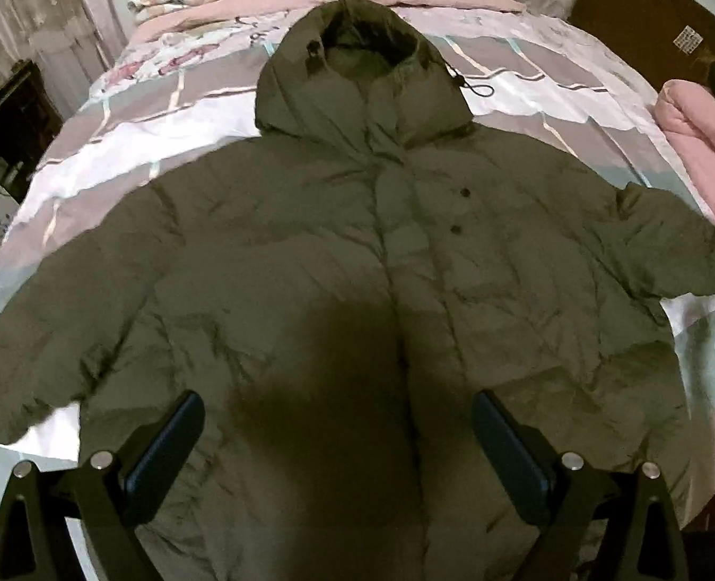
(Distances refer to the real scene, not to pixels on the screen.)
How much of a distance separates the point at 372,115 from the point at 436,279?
0.184m

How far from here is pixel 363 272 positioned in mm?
285

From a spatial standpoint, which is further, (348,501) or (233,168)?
(233,168)

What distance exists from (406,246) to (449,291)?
0.058 meters

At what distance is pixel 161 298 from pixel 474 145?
38.4 cm

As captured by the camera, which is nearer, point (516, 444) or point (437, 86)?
point (516, 444)

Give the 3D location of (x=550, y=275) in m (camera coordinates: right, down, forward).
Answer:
(0.191, -0.016, 0.281)

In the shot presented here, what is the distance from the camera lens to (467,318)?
0.884 ft

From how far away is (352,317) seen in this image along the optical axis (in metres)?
0.266

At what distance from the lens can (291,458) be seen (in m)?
0.205

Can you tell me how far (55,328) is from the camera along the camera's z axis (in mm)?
224

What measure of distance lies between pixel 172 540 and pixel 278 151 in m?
0.385

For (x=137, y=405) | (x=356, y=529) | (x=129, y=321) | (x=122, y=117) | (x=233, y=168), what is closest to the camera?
(x=356, y=529)

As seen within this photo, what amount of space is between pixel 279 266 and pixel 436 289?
13.9cm

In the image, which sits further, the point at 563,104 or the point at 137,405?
the point at 563,104

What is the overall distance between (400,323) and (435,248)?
0.085 metres

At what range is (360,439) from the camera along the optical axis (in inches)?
8.45

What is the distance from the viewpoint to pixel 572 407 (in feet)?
0.706

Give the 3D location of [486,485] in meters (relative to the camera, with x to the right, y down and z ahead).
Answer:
(0.093, 0.135, 0.187)

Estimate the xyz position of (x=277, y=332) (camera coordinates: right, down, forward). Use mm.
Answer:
(-65, 34, 258)

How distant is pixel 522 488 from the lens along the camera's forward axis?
0.070 metres

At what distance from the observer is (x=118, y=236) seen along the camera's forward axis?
28.4cm

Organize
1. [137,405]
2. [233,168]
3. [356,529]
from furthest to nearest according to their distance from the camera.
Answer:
[233,168] > [137,405] > [356,529]
